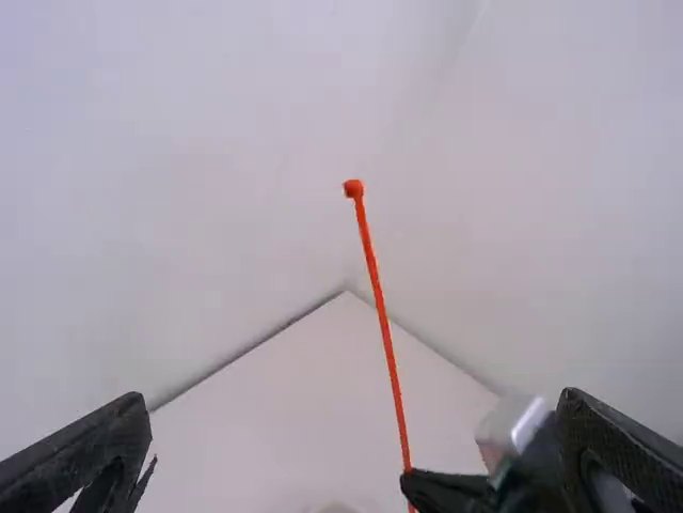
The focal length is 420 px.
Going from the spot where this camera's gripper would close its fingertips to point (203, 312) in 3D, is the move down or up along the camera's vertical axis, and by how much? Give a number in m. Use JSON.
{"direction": "down", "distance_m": 0.038}

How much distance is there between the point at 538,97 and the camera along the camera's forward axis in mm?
785

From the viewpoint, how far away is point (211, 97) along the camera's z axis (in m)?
0.401

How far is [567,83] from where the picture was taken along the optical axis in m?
0.758

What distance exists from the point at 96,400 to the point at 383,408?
47.4 cm

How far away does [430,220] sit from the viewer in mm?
945

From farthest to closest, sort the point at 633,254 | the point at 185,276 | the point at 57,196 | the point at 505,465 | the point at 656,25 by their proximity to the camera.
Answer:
the point at 633,254 → the point at 656,25 → the point at 185,276 → the point at 57,196 → the point at 505,465

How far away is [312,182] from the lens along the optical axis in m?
0.647

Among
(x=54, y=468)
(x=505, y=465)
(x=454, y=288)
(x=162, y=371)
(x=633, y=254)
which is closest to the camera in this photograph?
(x=54, y=468)

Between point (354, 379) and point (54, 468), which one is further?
point (354, 379)

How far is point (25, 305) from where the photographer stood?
1.126 feet

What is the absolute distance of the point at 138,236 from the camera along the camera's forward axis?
16.12 inches

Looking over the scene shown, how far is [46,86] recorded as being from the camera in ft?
0.900

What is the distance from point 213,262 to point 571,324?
723 mm

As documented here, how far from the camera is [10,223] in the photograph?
0.985 feet

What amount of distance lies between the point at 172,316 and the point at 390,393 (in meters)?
0.461

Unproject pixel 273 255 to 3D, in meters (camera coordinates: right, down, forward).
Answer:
(-0.122, -0.007, 0.662)

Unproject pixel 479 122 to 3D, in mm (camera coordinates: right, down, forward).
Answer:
(263, -281, 845)

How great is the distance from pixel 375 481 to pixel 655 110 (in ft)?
2.527

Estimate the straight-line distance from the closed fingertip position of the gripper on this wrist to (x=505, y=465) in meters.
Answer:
0.150

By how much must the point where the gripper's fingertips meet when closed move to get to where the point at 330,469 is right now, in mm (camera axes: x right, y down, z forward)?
(-31, 276, 521)

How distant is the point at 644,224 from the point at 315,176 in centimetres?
60.7

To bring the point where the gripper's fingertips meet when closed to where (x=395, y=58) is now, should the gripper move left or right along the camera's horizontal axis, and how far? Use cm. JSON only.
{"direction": "right", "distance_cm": 7.1}

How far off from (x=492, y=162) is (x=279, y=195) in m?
0.486

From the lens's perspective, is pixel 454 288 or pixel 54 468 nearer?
pixel 54 468

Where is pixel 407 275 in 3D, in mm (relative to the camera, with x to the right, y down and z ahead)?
(136, 35, 1008)
